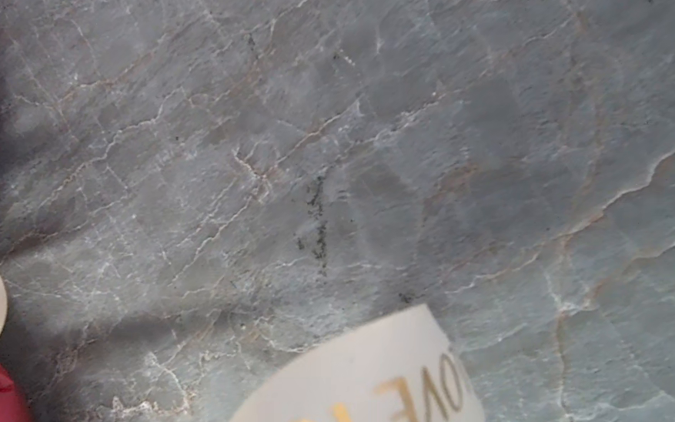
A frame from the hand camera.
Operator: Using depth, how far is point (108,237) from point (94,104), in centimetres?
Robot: 5.4 cm
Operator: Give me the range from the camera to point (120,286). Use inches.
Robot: 8.0 in
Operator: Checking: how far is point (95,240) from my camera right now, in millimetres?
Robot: 206 mm
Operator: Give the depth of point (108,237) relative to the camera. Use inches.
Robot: 8.1 in
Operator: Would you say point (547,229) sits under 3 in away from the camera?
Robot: No
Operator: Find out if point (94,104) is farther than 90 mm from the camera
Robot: Yes
